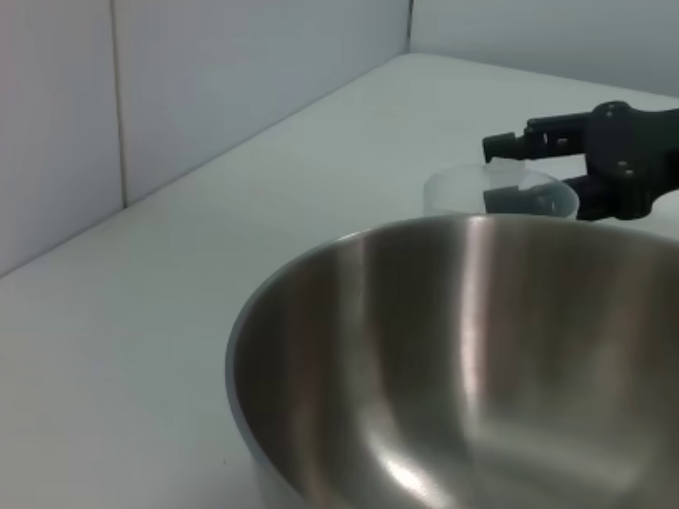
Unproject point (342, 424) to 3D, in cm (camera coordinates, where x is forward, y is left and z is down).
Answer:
(39.3, -0.1, 6.6)

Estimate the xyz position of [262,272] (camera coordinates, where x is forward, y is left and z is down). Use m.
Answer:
(0.556, 0.042, 0.010)

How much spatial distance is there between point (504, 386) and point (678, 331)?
71mm

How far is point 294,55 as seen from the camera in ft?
2.457

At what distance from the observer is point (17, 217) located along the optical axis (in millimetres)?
537

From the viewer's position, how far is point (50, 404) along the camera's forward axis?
17.42 inches

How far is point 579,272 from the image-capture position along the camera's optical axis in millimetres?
419

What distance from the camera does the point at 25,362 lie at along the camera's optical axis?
0.470m

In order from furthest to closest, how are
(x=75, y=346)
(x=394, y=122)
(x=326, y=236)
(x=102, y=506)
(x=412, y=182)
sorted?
(x=394, y=122) > (x=412, y=182) > (x=326, y=236) > (x=75, y=346) > (x=102, y=506)

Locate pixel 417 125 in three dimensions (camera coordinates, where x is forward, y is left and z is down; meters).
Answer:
(0.760, -0.058, -0.095)

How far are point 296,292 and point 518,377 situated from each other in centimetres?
11.4

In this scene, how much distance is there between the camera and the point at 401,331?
41.2 cm

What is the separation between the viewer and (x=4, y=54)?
49.8 cm

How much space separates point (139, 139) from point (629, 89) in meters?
0.453

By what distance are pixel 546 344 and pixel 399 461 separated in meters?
0.079

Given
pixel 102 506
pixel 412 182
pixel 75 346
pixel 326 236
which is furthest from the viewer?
pixel 412 182

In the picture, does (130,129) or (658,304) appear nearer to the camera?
(658,304)

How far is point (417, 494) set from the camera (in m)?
0.395

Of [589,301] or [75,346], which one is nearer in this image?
[589,301]

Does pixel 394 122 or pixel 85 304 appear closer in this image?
pixel 85 304

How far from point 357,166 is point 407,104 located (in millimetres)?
132

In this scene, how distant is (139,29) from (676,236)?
336mm

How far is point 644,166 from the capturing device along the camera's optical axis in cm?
51.4
